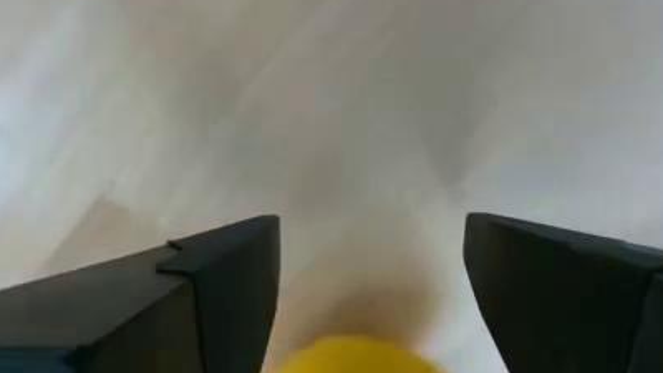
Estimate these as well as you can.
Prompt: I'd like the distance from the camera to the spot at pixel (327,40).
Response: 89 mm

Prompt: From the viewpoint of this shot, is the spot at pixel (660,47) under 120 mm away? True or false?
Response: true

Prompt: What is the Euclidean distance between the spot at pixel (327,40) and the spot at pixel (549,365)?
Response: 62 mm

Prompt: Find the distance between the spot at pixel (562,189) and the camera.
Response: 110 mm

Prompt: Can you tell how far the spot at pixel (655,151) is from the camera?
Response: 105 mm

